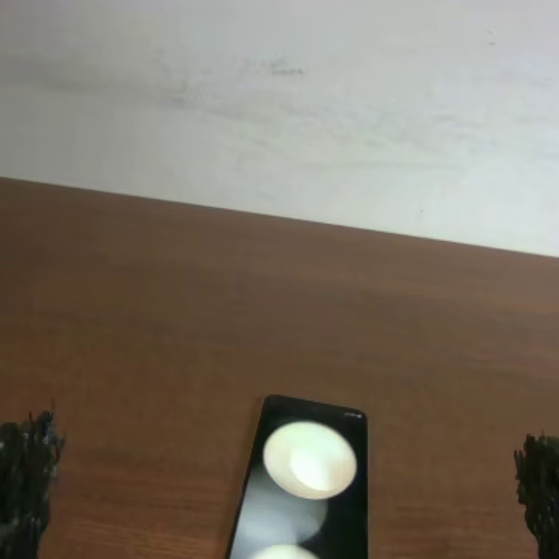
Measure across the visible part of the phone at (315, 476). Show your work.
Real size ≈ 7.2 cm
Edges: (246, 476), (367, 476)
Size in pixels = 367 − 246 = 121 px
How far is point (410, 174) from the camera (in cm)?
58.9
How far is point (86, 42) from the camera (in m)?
0.538
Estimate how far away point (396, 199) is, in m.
0.605
